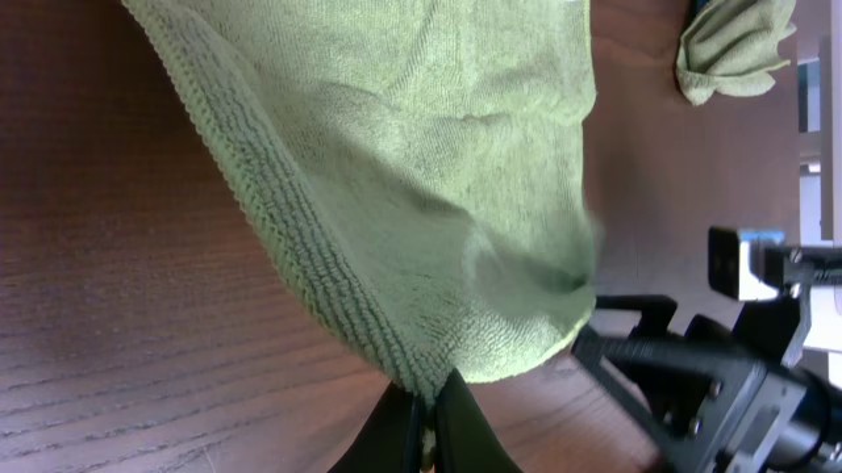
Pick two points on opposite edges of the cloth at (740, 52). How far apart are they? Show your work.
Physical size ~ 10.1 cm
Edge pixels: (679, 52), (776, 52)
Size in the image = 776 - 679 = 97 px
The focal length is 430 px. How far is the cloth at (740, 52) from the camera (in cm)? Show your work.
Depth = focal length * physical size / size in the image = 430 * 10.1 / 97 = 44.8 cm
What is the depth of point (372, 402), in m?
0.221
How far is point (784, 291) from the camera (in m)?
0.223
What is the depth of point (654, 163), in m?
0.422
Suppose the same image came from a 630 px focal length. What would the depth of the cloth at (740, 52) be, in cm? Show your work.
Depth = focal length * physical size / size in the image = 630 * 10.1 / 97 = 65.6 cm
